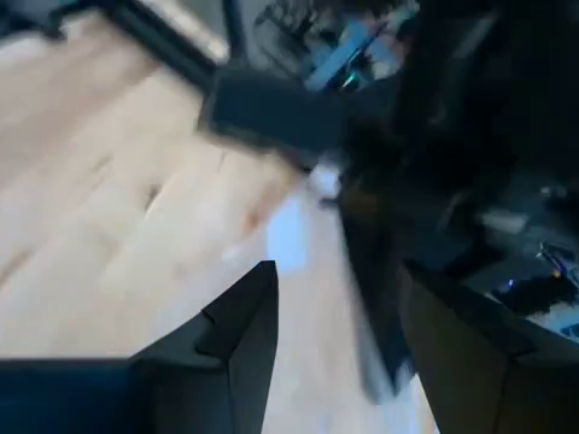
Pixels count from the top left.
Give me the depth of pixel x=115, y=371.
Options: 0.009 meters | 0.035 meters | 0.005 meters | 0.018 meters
0.035 meters
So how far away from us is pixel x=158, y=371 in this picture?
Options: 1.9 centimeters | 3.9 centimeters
3.9 centimeters
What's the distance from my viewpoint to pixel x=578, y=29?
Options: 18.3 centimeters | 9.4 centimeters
9.4 centimeters
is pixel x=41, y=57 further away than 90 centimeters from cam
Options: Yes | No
No
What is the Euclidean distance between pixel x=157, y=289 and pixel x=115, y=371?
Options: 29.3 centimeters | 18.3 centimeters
29.3 centimeters
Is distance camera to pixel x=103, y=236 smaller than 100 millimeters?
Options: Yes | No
No
